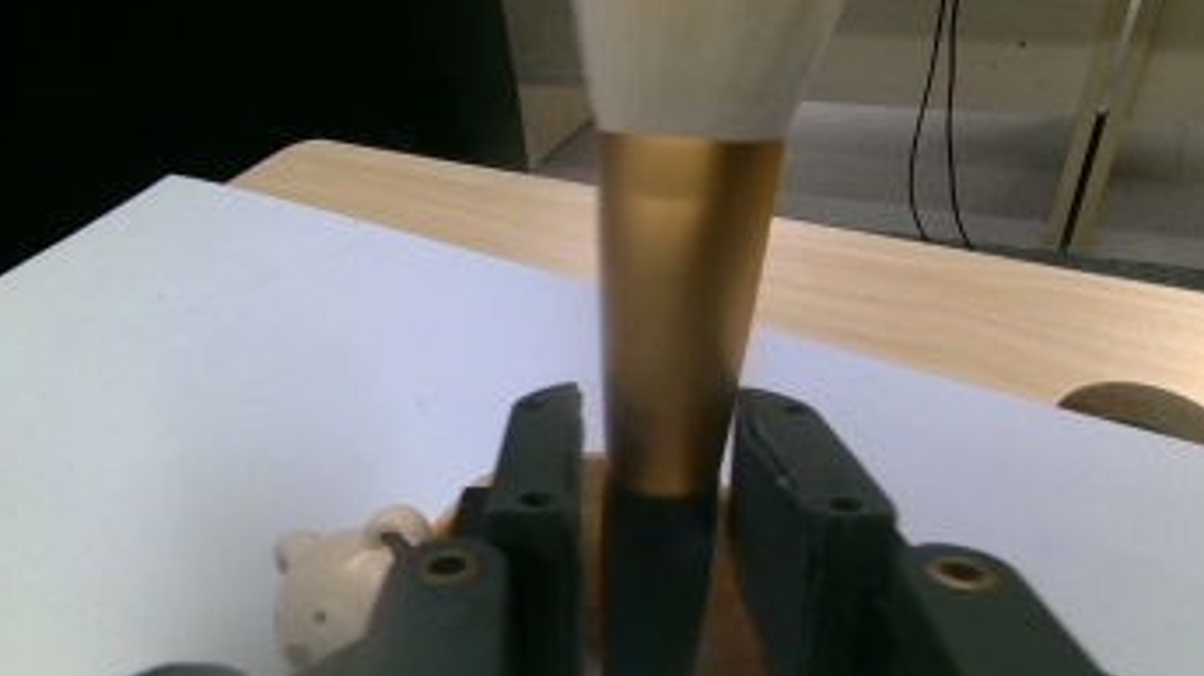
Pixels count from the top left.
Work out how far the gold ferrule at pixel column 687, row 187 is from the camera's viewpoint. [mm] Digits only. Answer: 72
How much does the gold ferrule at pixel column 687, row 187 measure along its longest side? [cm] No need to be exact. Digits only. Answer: 4
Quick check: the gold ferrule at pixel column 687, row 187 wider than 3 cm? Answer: Nope
